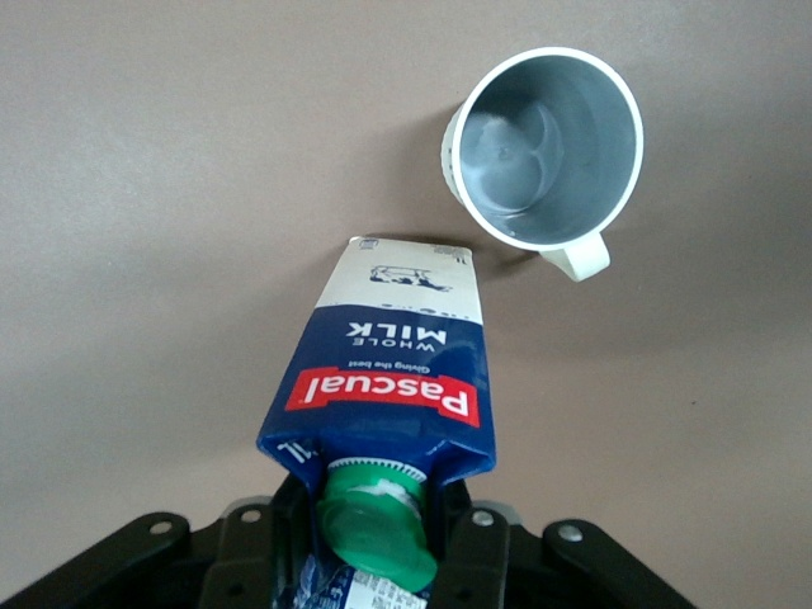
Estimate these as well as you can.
If a person carried the handle at [581, 259] to the green cap at [371, 506], would they be moving it farther from the camera or closer to the camera?

closer

Is the green cap at [371, 506] wider than what fits between fingers that open to 10 millimeters?

yes

If we moved the cup at [542, 146] instead of the camera, which way sideways would it need to go to be horizontally centred in the photo?

left

In the wrist camera image, does the green cap at [371, 506] need to be moved right or left to be at the cup at [542, 146]?

right

